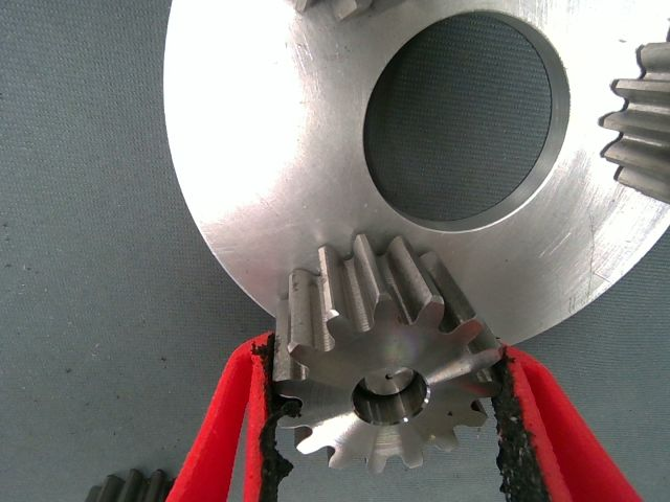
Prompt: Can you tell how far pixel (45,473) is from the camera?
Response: Approximately 13.3cm.

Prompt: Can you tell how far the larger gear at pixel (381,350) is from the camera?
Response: Approximately 7.8cm.

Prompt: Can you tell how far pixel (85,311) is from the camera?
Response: Approximately 10.9cm.

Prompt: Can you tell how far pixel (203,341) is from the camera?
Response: Approximately 11.9cm.

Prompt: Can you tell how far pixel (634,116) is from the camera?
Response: Approximately 9.3cm.

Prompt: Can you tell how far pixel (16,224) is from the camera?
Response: Approximately 9.6cm.

